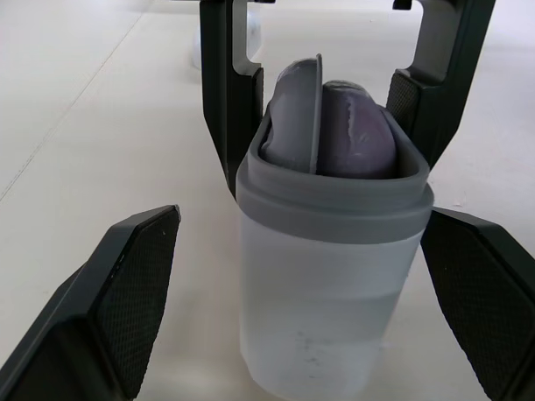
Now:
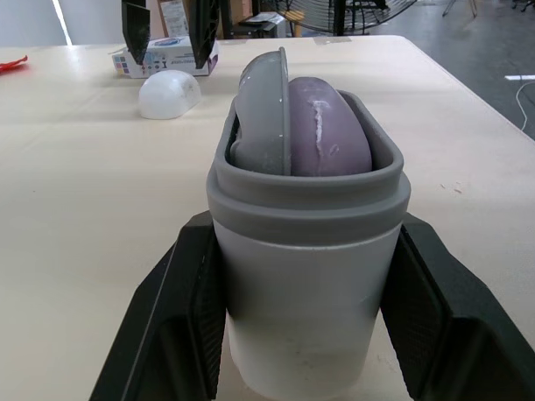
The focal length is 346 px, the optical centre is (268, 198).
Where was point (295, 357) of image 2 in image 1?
moved
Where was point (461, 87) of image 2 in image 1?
out of view
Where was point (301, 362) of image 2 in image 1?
moved
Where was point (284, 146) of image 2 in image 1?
moved
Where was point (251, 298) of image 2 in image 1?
on the gripper
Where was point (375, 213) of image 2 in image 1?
on the gripper
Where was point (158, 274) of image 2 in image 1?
on the gripper
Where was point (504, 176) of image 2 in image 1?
out of view
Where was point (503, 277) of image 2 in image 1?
out of view
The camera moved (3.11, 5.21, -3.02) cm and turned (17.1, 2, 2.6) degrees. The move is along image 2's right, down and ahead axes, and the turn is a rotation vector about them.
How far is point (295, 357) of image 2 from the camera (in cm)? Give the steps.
Same point in image 1: it moved, so can't triangulate
Depth ≈ 8.0 cm
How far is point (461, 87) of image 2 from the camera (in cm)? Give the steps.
Same point in image 1: out of view, so can't triangulate
Depth ≈ 37.8 cm
